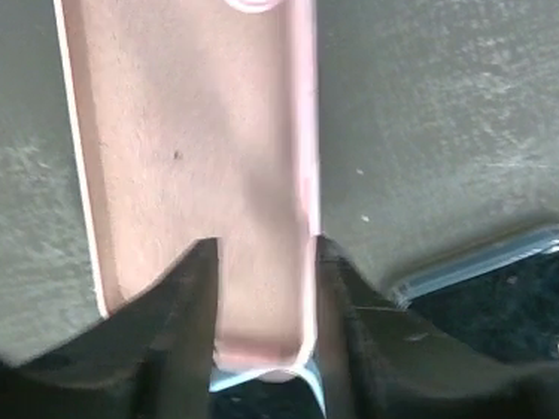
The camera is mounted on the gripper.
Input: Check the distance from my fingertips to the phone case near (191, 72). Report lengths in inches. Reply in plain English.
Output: About 2.4 inches straight-line.
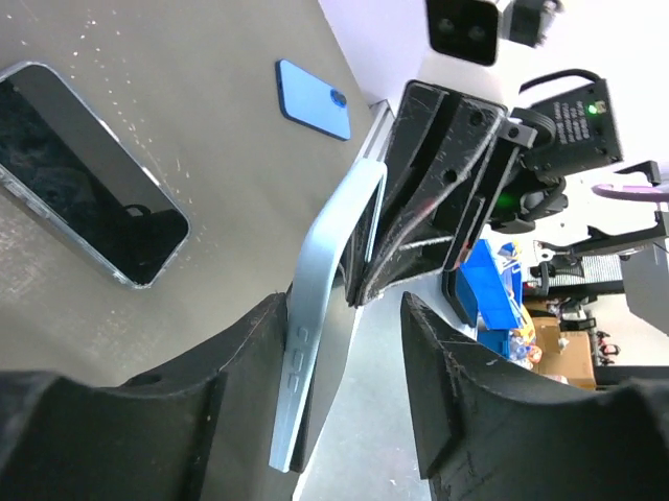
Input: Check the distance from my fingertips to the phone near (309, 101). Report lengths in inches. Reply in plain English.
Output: About 16.6 inches straight-line.
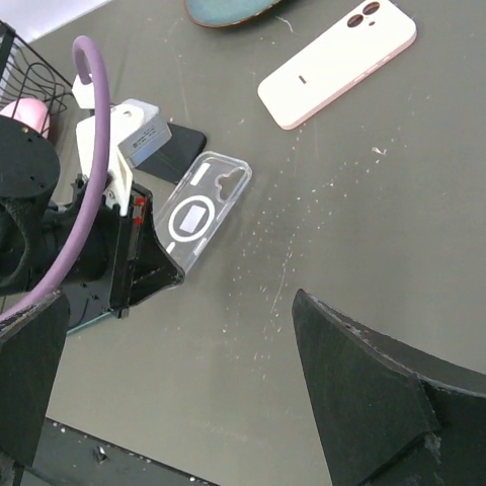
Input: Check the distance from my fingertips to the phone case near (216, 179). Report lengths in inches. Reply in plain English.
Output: About 12.5 inches straight-line.
